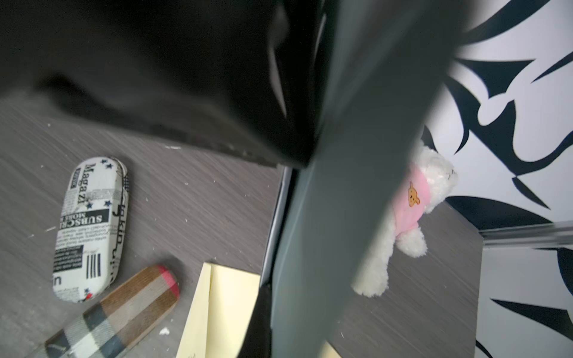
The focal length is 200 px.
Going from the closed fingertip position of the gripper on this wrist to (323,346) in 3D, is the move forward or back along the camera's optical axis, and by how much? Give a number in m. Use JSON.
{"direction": "back", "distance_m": 0.034}

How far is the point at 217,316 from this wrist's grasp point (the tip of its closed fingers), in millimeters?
229

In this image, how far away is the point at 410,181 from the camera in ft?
1.115

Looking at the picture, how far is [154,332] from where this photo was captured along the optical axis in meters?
0.249

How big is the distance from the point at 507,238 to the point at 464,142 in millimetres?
288

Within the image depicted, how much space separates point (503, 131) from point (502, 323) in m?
0.389

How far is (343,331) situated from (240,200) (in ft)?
0.847

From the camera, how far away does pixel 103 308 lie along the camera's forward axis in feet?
0.712

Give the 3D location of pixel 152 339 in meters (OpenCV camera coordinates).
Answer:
(-0.152, 0.183, 0.247)

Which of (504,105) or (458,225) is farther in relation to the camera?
(458,225)

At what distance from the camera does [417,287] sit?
1.294 feet

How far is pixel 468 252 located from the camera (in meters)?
0.476

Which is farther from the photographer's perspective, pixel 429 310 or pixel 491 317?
pixel 491 317

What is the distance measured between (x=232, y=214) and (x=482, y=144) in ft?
1.681

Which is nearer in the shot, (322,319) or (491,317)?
(322,319)

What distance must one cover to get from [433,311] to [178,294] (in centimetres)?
46.5

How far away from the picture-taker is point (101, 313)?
8.44 inches

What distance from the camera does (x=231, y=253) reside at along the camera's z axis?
30.6cm

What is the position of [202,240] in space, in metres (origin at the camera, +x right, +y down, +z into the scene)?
(-0.110, 0.082, 0.298)

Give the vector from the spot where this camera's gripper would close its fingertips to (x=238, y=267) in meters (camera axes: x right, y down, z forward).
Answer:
(-0.057, 0.071, 0.207)

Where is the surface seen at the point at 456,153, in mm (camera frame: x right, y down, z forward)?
(401, -57, 444)

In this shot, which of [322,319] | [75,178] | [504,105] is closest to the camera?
[322,319]

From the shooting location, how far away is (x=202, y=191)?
31.9 centimetres

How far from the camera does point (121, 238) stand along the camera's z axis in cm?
25.4

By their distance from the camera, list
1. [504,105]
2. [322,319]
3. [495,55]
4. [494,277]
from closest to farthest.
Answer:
1. [322,319]
2. [495,55]
3. [504,105]
4. [494,277]

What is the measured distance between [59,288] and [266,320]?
11.02 inches

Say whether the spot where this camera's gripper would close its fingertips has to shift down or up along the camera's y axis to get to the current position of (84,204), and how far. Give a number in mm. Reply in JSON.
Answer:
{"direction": "up", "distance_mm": 24}
